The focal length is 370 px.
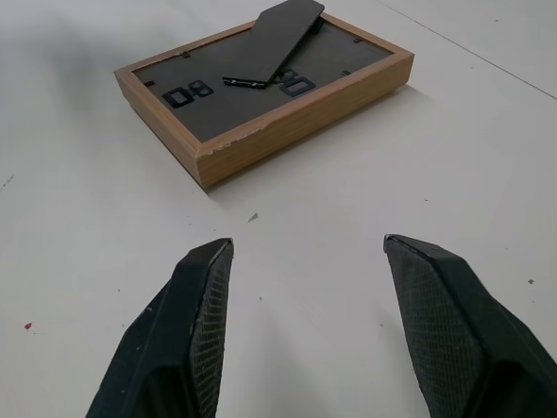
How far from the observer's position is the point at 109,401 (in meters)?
0.06

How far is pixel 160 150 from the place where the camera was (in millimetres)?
210

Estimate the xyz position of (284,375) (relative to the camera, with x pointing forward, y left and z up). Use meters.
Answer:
(0.123, -0.002, -0.056)

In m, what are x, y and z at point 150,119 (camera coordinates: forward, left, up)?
(0.211, 0.073, 0.051)

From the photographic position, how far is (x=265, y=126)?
188 mm

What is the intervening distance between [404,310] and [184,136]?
0.14m

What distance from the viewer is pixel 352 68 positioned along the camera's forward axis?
22.3cm

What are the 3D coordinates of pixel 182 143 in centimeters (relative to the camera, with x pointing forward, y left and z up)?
(18.5, 4.7, 3.2)

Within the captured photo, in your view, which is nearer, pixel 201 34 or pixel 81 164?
pixel 81 164

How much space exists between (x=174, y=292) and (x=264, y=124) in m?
0.13

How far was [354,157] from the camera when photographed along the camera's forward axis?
0.20 metres

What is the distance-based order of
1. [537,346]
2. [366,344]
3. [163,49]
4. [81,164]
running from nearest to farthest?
1. [537,346]
2. [366,344]
3. [81,164]
4. [163,49]

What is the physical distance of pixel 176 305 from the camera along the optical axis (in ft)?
0.22

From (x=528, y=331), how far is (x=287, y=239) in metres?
0.11

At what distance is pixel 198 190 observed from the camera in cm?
18.9

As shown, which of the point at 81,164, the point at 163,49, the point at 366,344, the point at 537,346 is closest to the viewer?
the point at 537,346

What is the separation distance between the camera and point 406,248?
9.0 cm

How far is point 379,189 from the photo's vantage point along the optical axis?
18.4cm

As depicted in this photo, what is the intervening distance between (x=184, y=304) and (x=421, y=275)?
50mm

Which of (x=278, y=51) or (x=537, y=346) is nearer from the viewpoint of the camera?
(x=537, y=346)

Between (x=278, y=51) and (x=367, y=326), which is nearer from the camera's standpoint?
(x=367, y=326)

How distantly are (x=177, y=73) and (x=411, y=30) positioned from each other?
7.16 inches

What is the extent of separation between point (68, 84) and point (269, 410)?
9.95 inches
